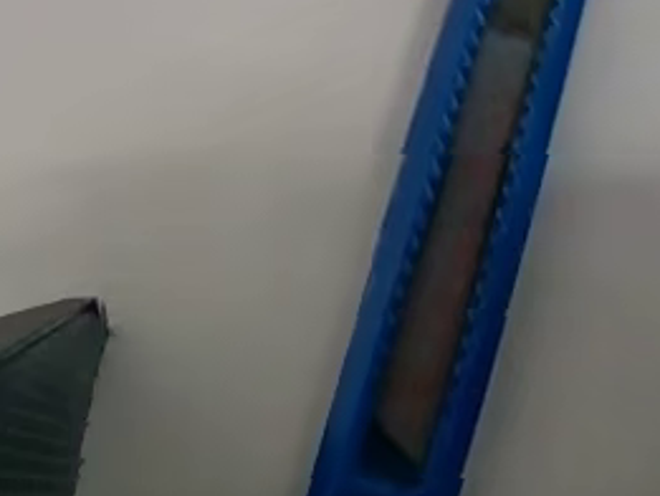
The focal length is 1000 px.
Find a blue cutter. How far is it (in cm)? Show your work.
Location: (385, 484)
Edge pixels: (407, 134), (541, 171)
Span in pixels = sqrt((541 - 407)^2 + (171 - 134)^2) = 139 px
Actual span: about 1.4 cm
Depth = focal length * actual span / span in pixels = 1000 * 1.4 / 139 = 10.1 cm
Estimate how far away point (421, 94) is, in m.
0.104
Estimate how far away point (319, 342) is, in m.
0.101
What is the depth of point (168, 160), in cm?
10.6
